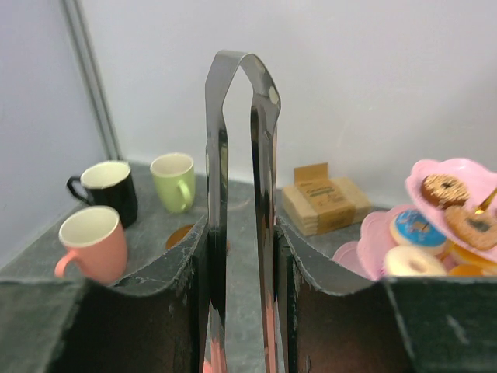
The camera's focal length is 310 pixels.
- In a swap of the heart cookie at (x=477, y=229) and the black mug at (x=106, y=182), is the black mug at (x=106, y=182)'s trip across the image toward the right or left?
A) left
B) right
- B
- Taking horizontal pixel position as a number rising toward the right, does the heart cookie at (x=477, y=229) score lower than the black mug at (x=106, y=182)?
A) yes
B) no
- B
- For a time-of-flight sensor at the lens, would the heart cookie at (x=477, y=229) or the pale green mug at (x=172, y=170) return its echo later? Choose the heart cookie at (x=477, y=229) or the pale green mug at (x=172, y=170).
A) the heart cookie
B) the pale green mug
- B
